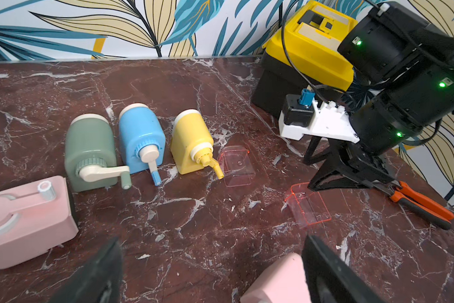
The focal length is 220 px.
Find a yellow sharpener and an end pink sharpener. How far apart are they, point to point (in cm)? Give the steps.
Yellow sharpener: pixel (192, 140), depth ≈ 32.1 cm
End pink sharpener: pixel (21, 220), depth ≈ 21.6 cm
Difference in the image plane ≈ 17.0 cm
Depth difference = 32.1 − 21.6 = 10.5 cm
Total distance = √(difference in the image plane² + depth difference²) = √(17.0² + 10.5²) = 20.0 cm
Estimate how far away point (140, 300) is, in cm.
25.3
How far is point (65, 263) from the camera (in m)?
0.26
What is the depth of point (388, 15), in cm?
24.1
